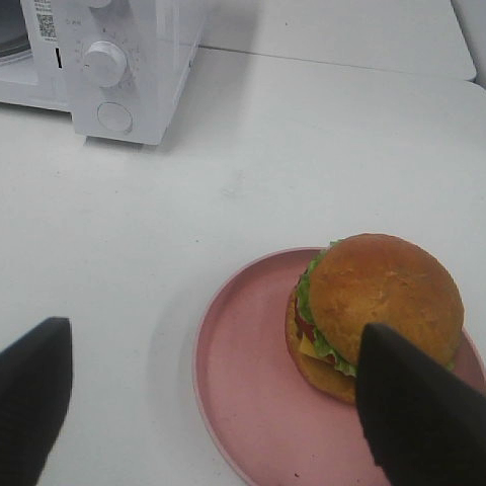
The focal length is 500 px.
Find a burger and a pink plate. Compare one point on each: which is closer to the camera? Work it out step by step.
Burger: at (381, 301), depth: about 28.8 cm
Pink plate: at (241, 380), depth: about 36.2 cm
Depths: 28.8 < 36.2
Closer: burger
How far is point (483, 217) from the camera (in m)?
0.499
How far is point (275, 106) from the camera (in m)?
0.609
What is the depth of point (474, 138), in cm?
58.5
